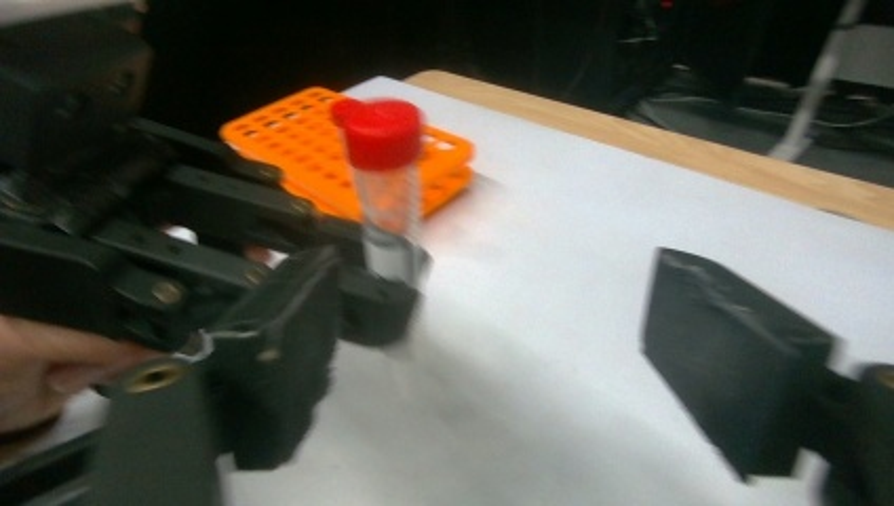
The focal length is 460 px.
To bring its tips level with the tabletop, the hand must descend 15.6 cm.
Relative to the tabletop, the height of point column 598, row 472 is 0.0 cm.
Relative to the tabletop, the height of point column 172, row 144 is 16.7 cm.
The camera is 23.6 cm above the tabletop.
